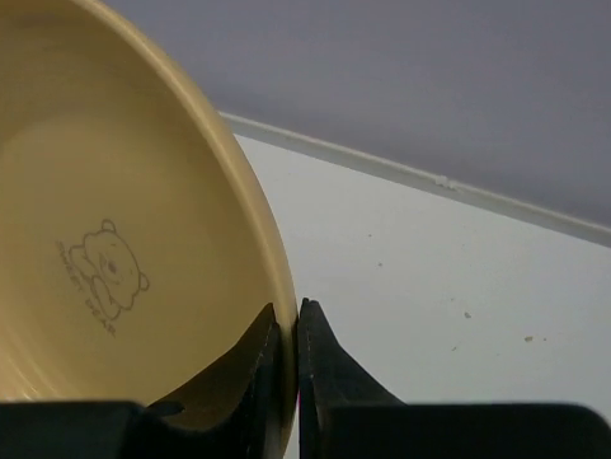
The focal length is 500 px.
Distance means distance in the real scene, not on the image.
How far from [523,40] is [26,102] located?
1.434ft

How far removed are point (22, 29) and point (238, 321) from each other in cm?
11.3

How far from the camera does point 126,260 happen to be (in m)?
0.180

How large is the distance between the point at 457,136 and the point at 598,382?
0.300 meters

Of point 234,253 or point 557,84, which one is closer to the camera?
point 234,253

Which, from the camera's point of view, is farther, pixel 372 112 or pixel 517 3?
pixel 372 112

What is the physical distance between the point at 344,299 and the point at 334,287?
0.016 meters

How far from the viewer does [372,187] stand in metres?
0.607

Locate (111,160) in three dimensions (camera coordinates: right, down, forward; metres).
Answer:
(-0.065, -0.023, 0.170)

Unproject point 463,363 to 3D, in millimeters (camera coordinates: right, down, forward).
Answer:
(156, 132, 490)

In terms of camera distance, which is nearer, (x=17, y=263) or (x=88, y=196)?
(x=88, y=196)

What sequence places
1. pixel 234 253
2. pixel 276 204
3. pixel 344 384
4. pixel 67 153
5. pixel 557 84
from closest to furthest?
pixel 344 384 < pixel 234 253 < pixel 67 153 < pixel 557 84 < pixel 276 204

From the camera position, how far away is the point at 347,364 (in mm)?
95

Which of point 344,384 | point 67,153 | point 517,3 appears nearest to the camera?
point 344,384

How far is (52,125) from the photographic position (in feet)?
0.589

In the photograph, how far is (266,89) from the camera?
615mm

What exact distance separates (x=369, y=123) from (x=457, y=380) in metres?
0.311

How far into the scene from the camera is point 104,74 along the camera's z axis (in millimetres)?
155

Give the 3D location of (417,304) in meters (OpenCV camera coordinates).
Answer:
(0.117, 0.079, 0.522)

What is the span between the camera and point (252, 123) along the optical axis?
0.651 meters

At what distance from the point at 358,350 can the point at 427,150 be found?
267 millimetres

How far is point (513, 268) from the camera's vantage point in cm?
56.2

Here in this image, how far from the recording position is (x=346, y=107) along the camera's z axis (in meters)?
0.599
